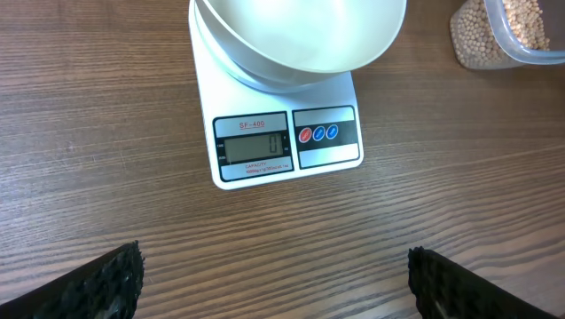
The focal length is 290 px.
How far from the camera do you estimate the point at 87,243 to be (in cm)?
22.0

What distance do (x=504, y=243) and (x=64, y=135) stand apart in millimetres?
486

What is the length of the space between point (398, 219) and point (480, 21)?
0.814 ft

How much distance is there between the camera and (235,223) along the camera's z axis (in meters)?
0.257

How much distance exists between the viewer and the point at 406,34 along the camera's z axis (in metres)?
0.355

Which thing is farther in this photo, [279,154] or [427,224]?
[427,224]

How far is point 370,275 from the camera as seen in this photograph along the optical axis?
0.959ft

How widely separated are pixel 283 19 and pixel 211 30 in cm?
8.7

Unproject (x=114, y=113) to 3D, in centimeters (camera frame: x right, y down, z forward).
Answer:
(-14.0, -3.8, 23.9)

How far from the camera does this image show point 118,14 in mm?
251

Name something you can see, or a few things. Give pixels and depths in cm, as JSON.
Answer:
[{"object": "empty bowl", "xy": [300, 39], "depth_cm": 26.1}, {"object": "scale", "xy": [263, 155], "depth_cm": 25.6}]

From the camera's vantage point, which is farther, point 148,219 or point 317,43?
point 317,43

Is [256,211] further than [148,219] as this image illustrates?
Yes

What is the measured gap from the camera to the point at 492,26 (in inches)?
12.18

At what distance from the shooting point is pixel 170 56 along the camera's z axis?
0.260 metres

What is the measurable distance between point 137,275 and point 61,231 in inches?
6.79

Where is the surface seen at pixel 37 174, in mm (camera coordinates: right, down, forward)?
(-186, 11, 216)

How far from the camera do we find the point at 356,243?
0.958 ft
